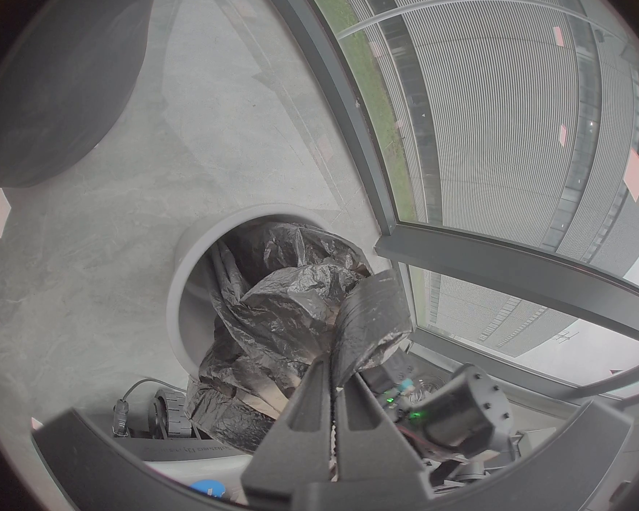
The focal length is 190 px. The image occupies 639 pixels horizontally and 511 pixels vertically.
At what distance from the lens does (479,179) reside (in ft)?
1.362

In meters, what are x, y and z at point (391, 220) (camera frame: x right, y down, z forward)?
(0.300, -0.146, 0.750)

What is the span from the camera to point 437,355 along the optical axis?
5.549 feet

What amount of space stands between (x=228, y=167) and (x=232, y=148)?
0.040m

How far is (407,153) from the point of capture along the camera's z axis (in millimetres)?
519

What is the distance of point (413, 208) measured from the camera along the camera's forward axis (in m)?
0.684

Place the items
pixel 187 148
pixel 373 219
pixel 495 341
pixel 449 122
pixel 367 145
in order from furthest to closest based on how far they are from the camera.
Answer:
pixel 495 341
pixel 373 219
pixel 367 145
pixel 449 122
pixel 187 148

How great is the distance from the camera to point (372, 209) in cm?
71.2

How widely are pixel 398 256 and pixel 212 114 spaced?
2.412 feet

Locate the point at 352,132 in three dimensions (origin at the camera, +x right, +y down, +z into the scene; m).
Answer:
(0.093, -0.360, 0.491)

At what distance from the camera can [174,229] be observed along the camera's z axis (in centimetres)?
29.2

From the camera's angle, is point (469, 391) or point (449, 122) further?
point (449, 122)

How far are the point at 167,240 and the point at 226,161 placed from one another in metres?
0.185

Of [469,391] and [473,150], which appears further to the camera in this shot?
[473,150]

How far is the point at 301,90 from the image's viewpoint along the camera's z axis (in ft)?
1.250

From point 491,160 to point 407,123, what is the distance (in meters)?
0.254

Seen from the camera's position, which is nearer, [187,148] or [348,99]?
[187,148]

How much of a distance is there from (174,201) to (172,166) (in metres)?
0.061

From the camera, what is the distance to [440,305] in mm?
1195

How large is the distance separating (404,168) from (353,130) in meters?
0.221

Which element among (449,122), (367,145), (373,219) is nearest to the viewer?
(449,122)

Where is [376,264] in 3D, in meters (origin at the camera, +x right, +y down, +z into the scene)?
(0.265, 0.040, 0.849)

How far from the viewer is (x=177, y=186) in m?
0.278
